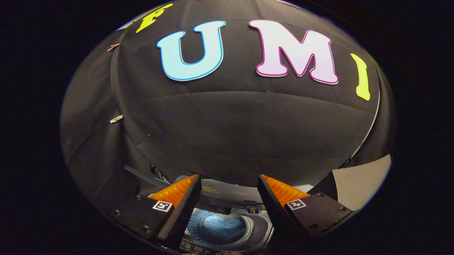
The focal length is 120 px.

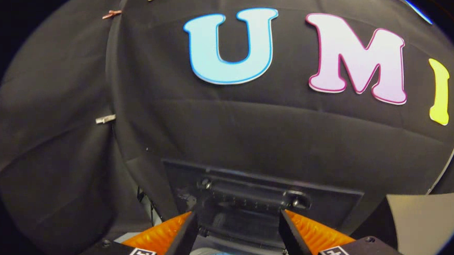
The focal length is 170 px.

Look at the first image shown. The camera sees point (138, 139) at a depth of 0.68 meters.
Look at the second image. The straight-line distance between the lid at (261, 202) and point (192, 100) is 0.50 meters.
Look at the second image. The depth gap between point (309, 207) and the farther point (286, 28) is 0.18 meters.
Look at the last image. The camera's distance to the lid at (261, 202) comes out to 0.24 meters.
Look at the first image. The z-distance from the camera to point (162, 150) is 0.74 meters.
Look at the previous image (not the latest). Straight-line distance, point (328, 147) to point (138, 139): 1.26 meters.
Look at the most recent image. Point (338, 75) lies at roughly 0.40 meters from the camera.
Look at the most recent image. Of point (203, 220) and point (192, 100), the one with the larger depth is point (192, 100).
